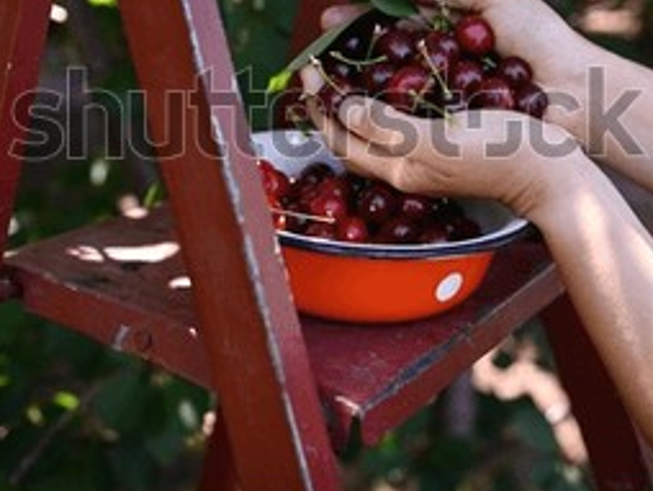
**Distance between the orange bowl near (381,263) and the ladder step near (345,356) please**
2.4 inches

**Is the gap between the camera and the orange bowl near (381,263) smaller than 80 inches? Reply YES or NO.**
YES

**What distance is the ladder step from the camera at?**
41.2 inches

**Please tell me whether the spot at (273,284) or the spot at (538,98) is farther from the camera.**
the spot at (538,98)

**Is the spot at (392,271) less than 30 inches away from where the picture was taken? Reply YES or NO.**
NO

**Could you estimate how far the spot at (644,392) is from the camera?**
39.7 inches

